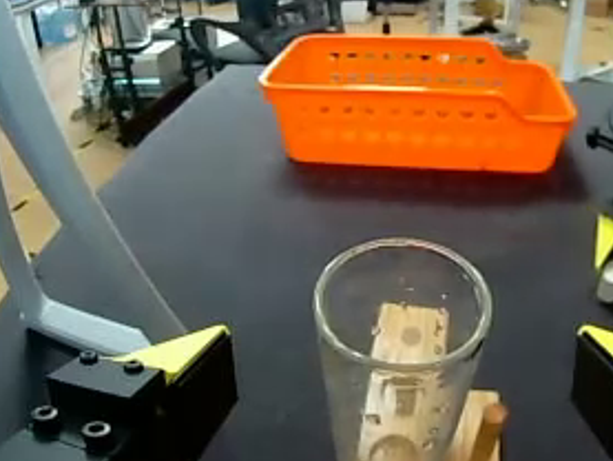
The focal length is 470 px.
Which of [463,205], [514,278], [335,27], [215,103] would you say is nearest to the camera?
[514,278]

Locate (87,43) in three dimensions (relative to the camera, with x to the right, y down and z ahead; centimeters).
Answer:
(-145.7, -110.9, 261.1)

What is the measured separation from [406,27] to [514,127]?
2982mm

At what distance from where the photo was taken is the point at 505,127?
0.377m

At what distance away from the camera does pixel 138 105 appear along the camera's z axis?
7.430ft

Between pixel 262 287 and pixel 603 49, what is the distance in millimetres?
3464

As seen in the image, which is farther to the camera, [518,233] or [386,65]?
[386,65]

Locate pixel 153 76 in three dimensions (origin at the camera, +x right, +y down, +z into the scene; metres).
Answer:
(-0.861, -0.797, 2.381)

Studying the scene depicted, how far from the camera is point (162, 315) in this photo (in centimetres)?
26.2

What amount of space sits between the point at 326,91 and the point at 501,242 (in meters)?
0.195

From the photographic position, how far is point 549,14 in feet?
11.085

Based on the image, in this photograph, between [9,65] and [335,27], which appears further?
[335,27]

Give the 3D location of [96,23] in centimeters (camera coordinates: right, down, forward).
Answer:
(-99.5, -87.3, 183.1)

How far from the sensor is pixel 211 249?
38.4 centimetres

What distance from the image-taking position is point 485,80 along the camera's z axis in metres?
0.480

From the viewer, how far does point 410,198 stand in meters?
0.404

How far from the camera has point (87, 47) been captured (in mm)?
2630

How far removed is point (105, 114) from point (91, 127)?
0.169 meters

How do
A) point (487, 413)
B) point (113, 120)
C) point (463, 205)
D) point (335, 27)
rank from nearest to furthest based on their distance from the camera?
point (487, 413)
point (463, 205)
point (335, 27)
point (113, 120)

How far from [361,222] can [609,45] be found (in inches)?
139.39

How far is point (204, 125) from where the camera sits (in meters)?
0.555

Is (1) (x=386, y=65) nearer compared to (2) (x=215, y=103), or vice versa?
(1) (x=386, y=65)

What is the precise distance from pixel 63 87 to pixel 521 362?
3575 millimetres
